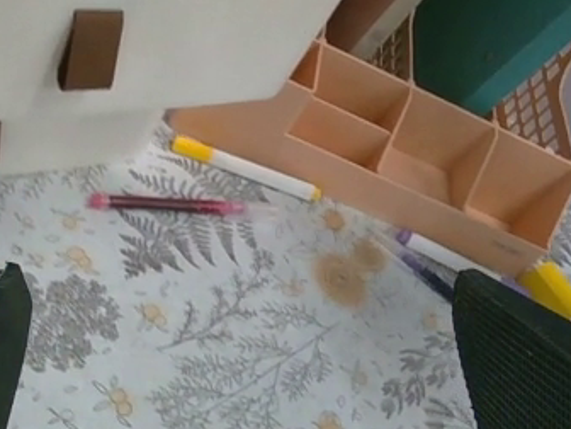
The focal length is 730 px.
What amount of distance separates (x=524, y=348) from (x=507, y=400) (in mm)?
12

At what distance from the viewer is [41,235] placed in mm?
454

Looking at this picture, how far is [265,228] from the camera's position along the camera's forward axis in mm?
545

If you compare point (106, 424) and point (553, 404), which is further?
point (106, 424)

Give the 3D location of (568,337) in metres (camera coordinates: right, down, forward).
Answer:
(0.039, 0.017, 0.105)

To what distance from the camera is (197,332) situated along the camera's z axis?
466 millimetres

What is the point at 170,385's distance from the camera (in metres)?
0.436

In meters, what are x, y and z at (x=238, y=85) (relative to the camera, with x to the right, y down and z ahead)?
(-0.024, -0.065, 0.366)

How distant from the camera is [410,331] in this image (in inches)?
21.67

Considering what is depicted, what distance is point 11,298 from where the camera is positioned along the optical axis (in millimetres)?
135

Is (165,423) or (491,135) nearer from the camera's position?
(165,423)

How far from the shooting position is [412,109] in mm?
591

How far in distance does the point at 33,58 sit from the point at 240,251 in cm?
26.4

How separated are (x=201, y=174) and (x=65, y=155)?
0.362 ft

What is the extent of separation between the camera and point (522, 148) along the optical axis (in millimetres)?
607

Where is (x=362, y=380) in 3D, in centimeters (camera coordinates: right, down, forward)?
(5.1, 11.2, 50.4)

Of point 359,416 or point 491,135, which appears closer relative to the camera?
point 359,416

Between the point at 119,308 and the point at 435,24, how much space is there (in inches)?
15.25

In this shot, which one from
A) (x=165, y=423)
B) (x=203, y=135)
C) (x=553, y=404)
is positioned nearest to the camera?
(x=553, y=404)

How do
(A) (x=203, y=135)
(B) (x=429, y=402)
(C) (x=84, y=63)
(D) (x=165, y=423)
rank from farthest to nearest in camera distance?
(A) (x=203, y=135)
(B) (x=429, y=402)
(D) (x=165, y=423)
(C) (x=84, y=63)

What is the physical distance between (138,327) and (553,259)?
40.8 centimetres

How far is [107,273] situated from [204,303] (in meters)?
0.066

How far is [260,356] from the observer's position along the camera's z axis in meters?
0.477
